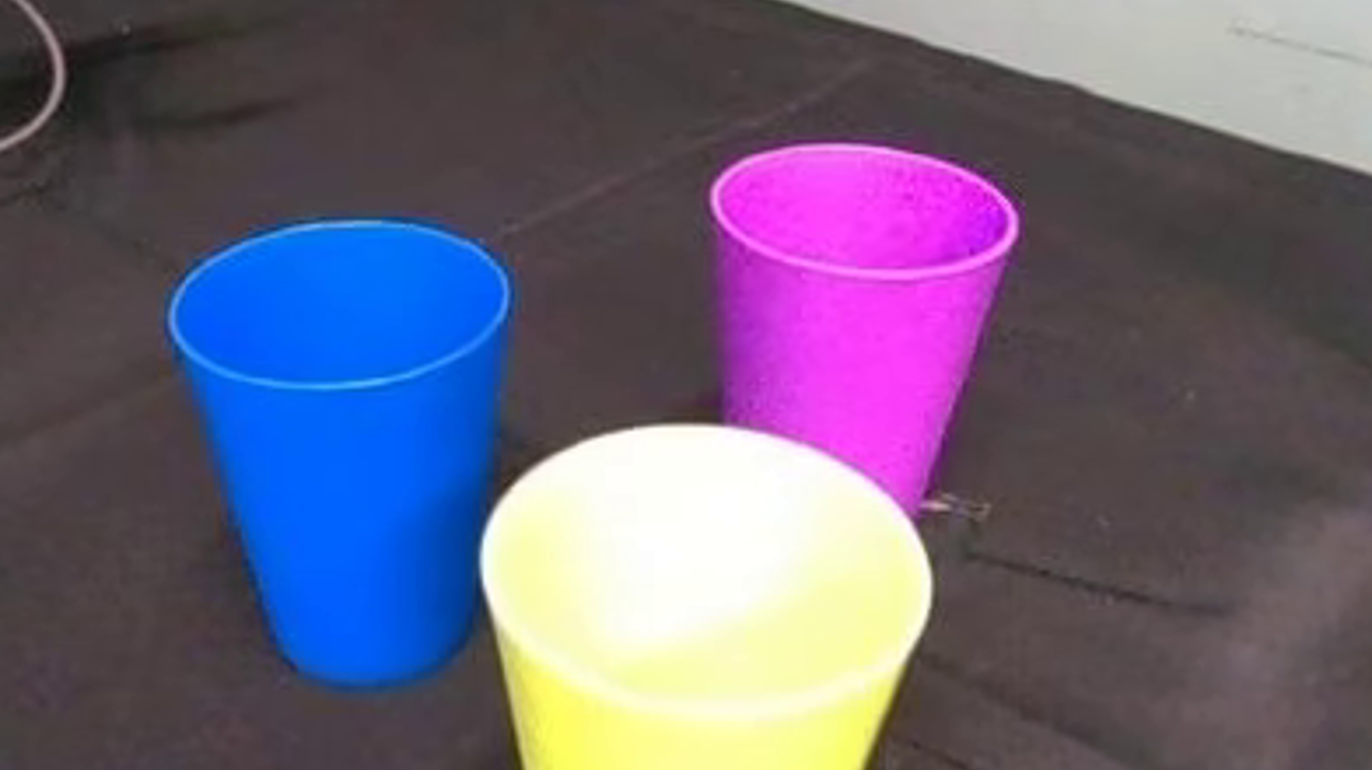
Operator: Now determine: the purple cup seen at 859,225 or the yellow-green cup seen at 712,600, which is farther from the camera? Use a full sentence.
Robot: In this photo, of the purple cup seen at 859,225 and the yellow-green cup seen at 712,600, the more distant one is the purple cup.
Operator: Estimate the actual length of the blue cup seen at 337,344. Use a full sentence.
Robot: The estimate for the length of the blue cup seen at 337,344 is 9.6 centimetres.
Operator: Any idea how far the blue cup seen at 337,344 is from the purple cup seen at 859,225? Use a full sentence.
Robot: The blue cup seen at 337,344 and the purple cup seen at 859,225 sit about 12.8 centimetres from each other.
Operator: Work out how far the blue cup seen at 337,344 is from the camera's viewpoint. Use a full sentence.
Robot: Seen from the camera, the blue cup seen at 337,344 lies at a depth of 29.7 centimetres.
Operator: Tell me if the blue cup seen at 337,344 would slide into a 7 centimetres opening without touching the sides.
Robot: Yes.
